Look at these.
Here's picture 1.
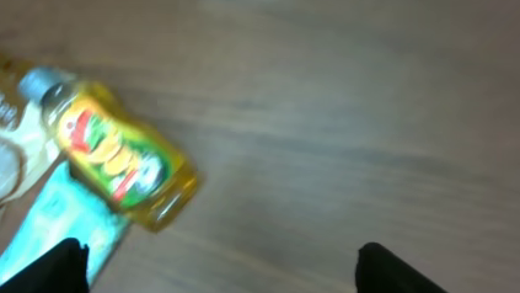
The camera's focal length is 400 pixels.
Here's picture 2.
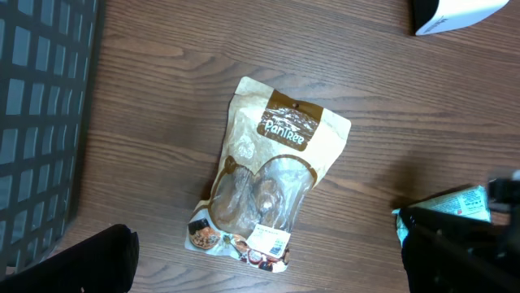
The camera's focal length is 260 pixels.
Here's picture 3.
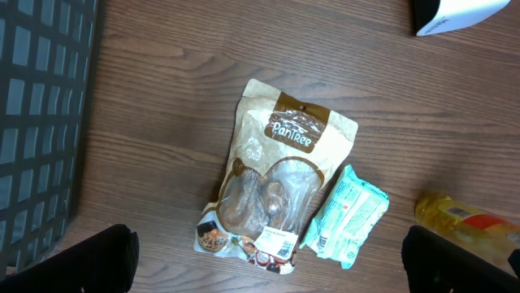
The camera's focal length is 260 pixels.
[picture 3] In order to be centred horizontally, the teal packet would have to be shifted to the left.
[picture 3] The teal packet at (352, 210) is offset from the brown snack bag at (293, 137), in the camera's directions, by 3 inches right, 4 inches down and 0 inches forward.
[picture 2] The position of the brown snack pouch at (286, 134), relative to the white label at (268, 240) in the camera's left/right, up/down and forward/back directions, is 1 inch right, 5 inches up and 0 inches forward.
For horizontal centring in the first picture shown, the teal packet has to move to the right.
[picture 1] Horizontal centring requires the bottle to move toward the right.
